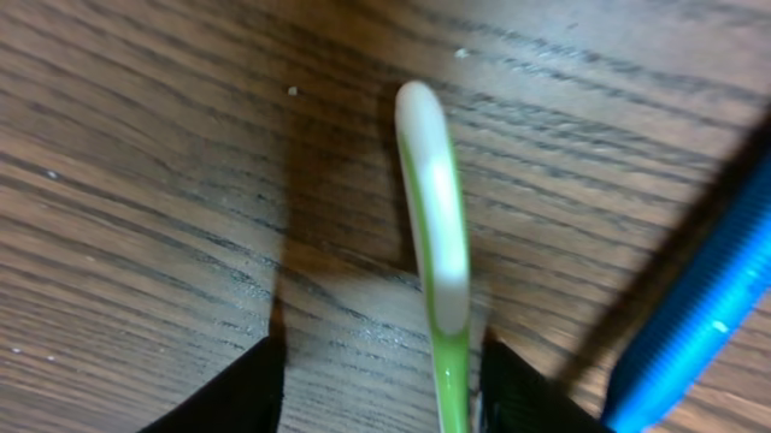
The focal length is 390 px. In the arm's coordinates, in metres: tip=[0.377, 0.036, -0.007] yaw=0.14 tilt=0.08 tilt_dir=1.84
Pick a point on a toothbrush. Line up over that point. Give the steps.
Toothbrush: at (431, 184)
Spot straight below the gripper: (384, 347)
Error right in the image ~ 0.009 m
Error up in the image ~ 0.045 m
Image right, in the arm's axes = (cos(yaw), sin(yaw)) = (cos(0.14), sin(0.14)) = (0.990, 0.140)
Image up, in the arm's axes = (-sin(yaw), cos(yaw)) = (-0.140, 0.990)
Move = error right * image right + error up * image up = 0.009 * (0.990, 0.140) + 0.045 * (-0.140, 0.990) = (0.003, 0.046) m
Target = tip + move = (0.377, 0.036) + (0.003, 0.046) = (0.380, 0.082) m
Length of the move = sqrt(0.003**2 + 0.046**2) = 0.046 m
Lined up to begin with (within 0.02 m)? 0.046 >= 0.02, so no
